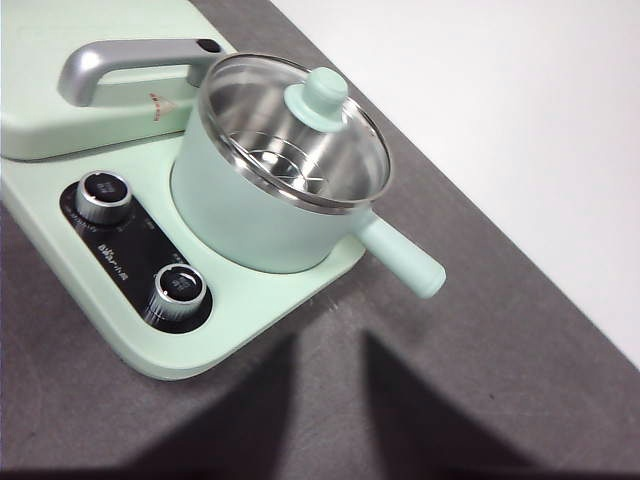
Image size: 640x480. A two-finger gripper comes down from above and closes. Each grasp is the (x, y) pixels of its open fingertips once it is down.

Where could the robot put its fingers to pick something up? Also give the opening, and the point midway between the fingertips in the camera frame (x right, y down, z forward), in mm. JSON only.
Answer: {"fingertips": [[135, 279], [212, 314]], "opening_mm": 54, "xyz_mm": [-102, 39, 300]}

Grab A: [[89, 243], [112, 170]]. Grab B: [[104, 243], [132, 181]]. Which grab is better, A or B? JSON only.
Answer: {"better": "A", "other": "blocked"}

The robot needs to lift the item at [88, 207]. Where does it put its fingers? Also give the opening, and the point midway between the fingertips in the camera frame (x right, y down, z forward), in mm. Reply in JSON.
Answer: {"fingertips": [[91, 250], [116, 166]], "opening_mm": 80, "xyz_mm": [-156, -23, 316]}

